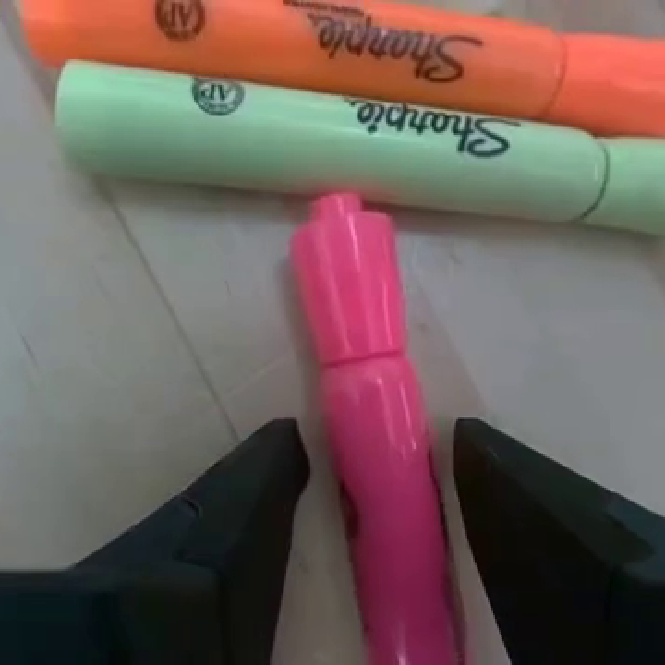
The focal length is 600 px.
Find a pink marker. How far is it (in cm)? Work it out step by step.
Pixel: (372, 444)
Edge pixels: (327, 440), (425, 423)
Apparent size = √((425 - 327)² + (440 - 423)²) = 99 px
Physical size ≈ 1.5 cm
Distance = focal length · physical size / apparent size = 600 · 1.5 / 99 = 9.1 cm
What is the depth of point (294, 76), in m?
0.097
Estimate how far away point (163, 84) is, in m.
0.089
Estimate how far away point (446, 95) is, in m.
0.099
